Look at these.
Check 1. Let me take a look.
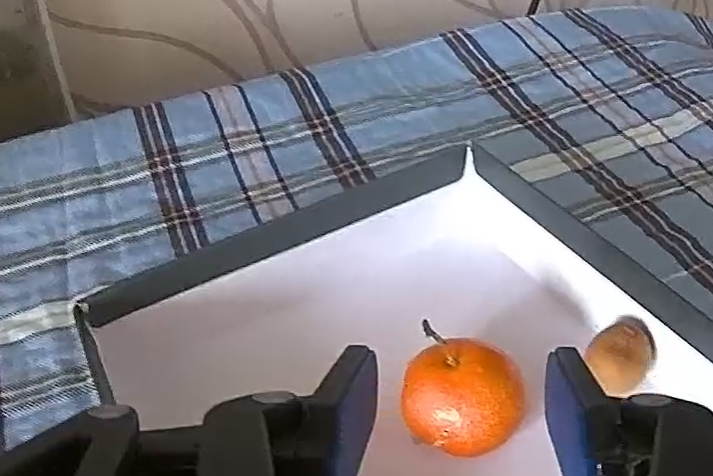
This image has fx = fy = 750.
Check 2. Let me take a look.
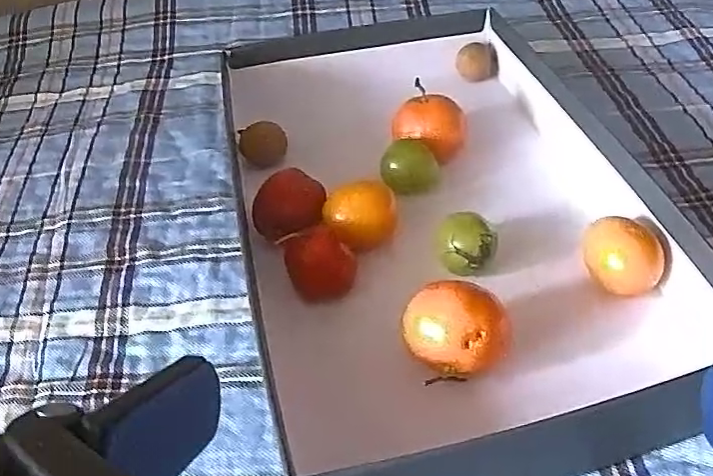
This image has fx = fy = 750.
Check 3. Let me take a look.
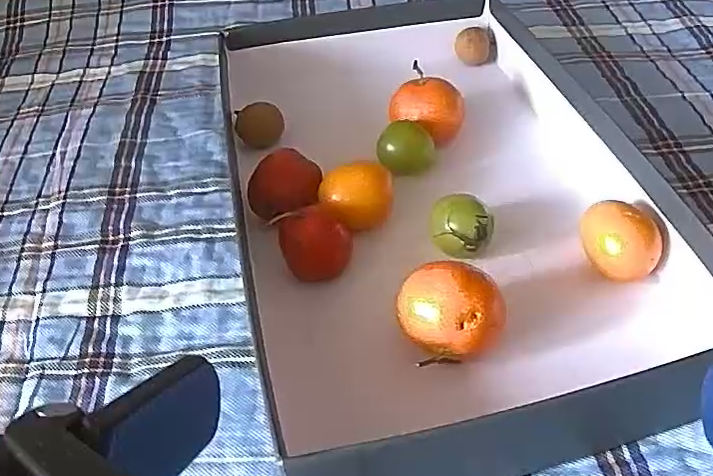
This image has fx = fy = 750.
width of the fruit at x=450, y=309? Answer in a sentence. I'd say 3.8 centimetres.
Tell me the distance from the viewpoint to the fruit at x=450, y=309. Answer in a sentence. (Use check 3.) That's 25.6 centimetres.
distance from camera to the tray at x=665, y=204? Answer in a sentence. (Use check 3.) I'd estimate 30.1 centimetres.
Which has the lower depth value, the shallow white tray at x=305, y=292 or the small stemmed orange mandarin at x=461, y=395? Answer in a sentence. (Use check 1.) The small stemmed orange mandarin is nearer.
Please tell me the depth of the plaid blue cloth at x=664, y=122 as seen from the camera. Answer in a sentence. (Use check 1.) Its depth is about 39.0 centimetres.
